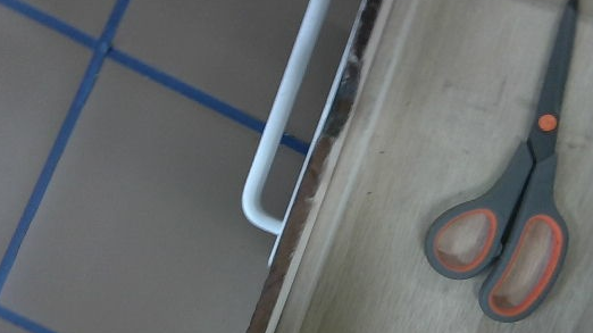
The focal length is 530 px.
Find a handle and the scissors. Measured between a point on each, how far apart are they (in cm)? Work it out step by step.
Handle: pixel (523, 276), depth ≈ 31.8 cm
Scissors: pixel (510, 229), depth ≈ 31.5 cm
Difference across the image ≈ 3.0 cm
Depth difference = 31.8 − 31.5 = 0.3 cm
Straight-line distance = √(difference across the image² + depth difference²) = √(3.0² + 0.3²) = 3.0 cm
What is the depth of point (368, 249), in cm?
33.4
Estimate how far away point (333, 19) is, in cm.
43.4
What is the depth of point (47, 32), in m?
0.439
